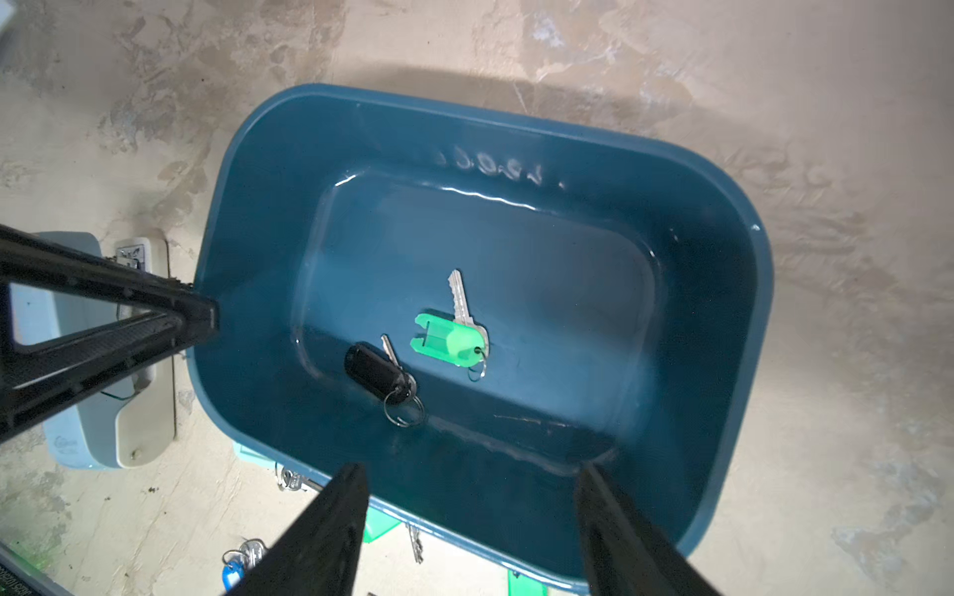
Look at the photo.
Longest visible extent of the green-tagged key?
3.8 cm
